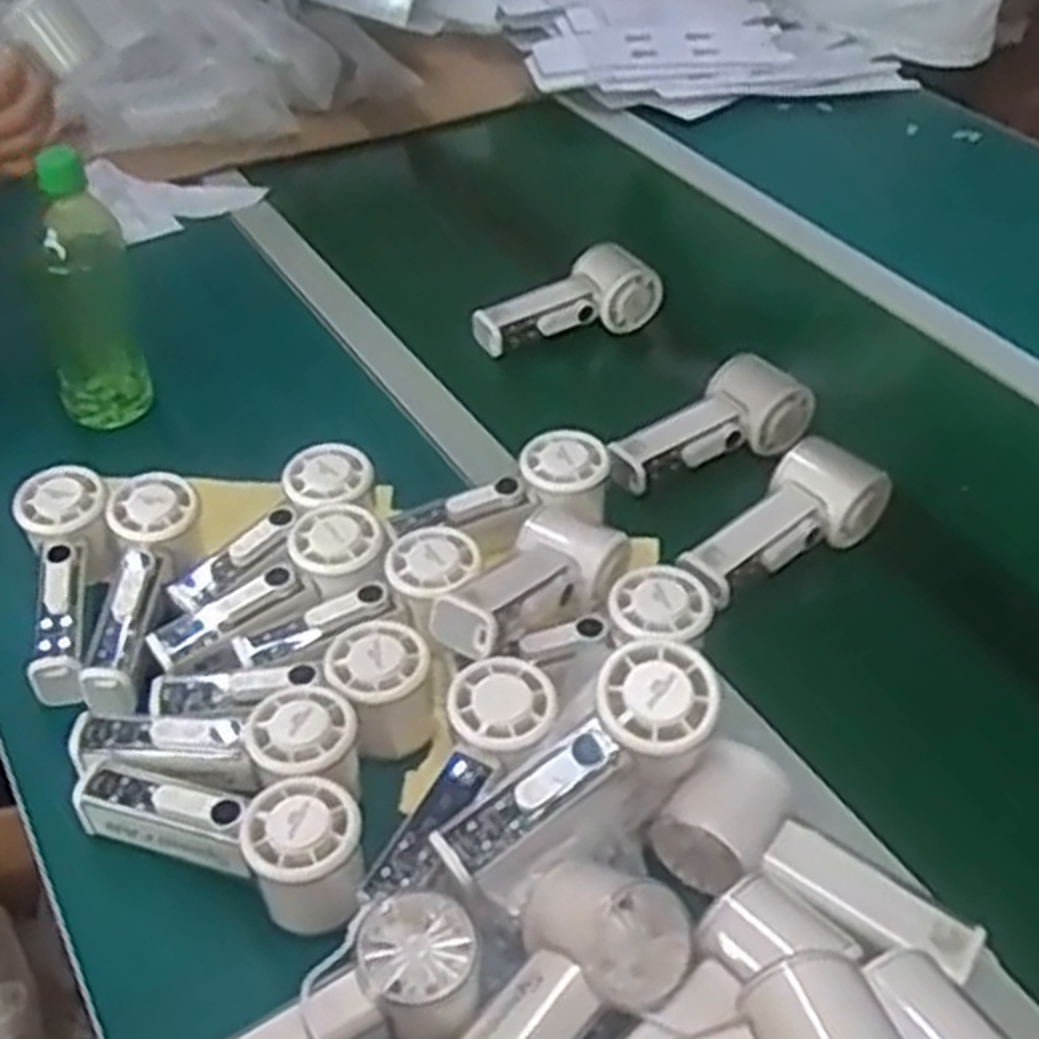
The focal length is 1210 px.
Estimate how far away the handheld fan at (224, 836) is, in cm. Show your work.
Edges: (88, 772), (358, 906)
Physical size ≈ 15.1 cm
Size in pixels = √((358 − 88)² + (906 − 772)²) = 301 px
Depth = focal length × physical size / size in pixels = 1210 × 15.1 / 301 = 60.7 cm
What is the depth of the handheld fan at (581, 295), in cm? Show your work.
Edges: (491, 357), (651, 267)
Physical size ≈ 15.3 cm
Size in pixels = √((651 − 491)² + (357 − 267)²) = 184 px
Depth = focal length × physical size / size in pixels = 1210 × 15.3 / 184 = 100.6 cm
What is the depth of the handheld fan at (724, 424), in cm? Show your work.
Edges: (632, 494), (795, 378)
Physical size ≈ 14.5 cm
Size in pixels = √((795 − 632)² + (494 − 378)²) = 200 px
Depth = focal length × physical size / size in pixels = 1210 × 14.5 / 200 = 87.7 cm
